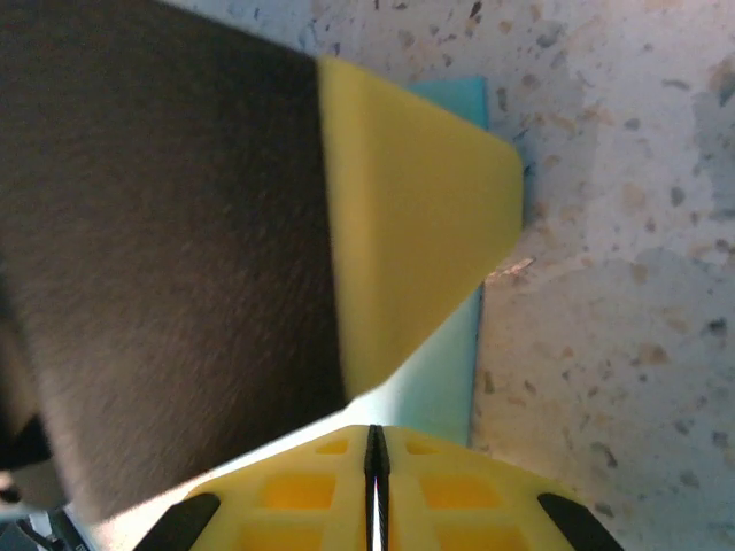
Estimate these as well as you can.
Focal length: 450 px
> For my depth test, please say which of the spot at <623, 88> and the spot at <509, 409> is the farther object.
spot at <509, 409>
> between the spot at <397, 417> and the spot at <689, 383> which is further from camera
spot at <397, 417>
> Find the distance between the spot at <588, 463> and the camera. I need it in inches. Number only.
3.0
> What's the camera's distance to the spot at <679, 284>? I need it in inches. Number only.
2.4
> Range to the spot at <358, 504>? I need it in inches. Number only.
2.4
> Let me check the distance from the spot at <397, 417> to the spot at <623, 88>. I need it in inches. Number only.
2.9
